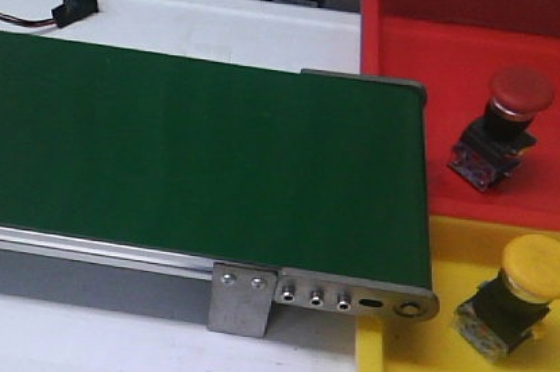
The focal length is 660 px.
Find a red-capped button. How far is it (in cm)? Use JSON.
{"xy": [521, 90], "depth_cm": 40.2}
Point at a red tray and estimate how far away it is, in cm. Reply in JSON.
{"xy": [443, 33], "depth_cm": 55.4}
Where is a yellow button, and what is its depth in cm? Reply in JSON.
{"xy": [543, 268], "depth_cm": 33.0}
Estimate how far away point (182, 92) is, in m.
0.402
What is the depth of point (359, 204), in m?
0.359
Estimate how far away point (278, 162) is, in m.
0.373
